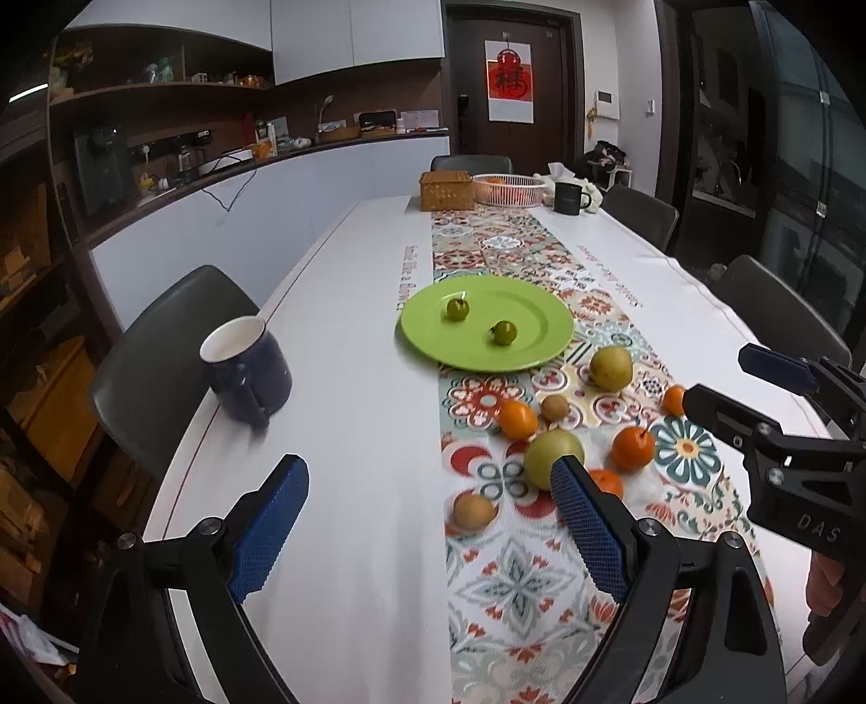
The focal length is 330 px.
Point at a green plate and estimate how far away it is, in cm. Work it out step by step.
Position in the image: (533, 324)
Edge pixels: (400, 314), (574, 333)
Size in pixels = √((574 - 400)² + (333 - 314)²) = 175 px
Physical size ≈ 21.7 cm
Distance = focal length × physical size / size in pixels = 330 × 21.7 / 175 = 40.9 cm
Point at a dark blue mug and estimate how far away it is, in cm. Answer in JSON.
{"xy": [247, 367], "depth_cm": 28.1}
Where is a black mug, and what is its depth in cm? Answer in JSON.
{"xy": [568, 197], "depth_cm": 83.6}
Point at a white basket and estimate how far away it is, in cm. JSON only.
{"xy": [508, 188], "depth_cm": 88.1}
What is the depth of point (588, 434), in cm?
28.4
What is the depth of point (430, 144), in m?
1.627
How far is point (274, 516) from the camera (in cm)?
8.3
